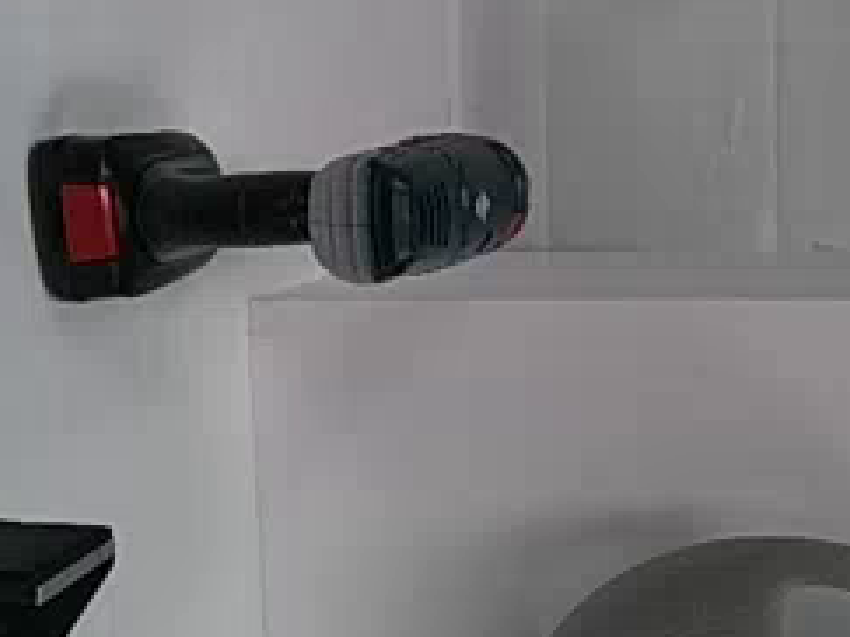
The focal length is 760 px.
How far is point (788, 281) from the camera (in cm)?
45.7
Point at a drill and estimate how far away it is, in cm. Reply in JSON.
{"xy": [414, 208], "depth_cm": 24.3}
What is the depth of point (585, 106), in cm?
98.4
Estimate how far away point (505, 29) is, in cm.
98.5
